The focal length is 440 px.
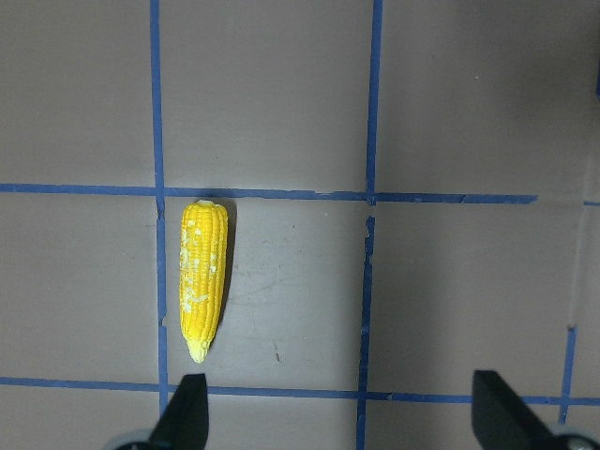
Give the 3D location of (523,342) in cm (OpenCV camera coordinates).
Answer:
(25.1, 13.9, 51.0)

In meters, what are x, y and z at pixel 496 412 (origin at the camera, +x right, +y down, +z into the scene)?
(0.053, 0.053, 0.122)

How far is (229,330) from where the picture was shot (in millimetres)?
516

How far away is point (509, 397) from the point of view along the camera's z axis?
4.84 inches

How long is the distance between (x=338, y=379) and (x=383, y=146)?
0.907ft

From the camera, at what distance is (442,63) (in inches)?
18.11

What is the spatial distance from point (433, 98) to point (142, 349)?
17.24 inches

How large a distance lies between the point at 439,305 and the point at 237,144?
0.957 feet

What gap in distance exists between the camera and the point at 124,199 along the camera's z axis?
494mm

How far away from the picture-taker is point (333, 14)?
17.87 inches

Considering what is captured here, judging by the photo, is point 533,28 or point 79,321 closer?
point 533,28

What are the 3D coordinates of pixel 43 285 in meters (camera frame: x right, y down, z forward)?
(-0.309, 0.072, 0.512)

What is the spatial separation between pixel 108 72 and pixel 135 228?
0.560ft

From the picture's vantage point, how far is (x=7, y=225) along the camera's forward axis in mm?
501

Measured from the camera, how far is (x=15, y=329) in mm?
521

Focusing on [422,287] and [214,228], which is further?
[422,287]

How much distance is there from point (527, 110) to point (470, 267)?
181 millimetres

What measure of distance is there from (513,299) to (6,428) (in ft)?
2.083

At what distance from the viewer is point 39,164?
48.9 cm

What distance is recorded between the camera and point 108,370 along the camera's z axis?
52.7 cm

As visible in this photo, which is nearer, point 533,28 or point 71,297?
point 533,28
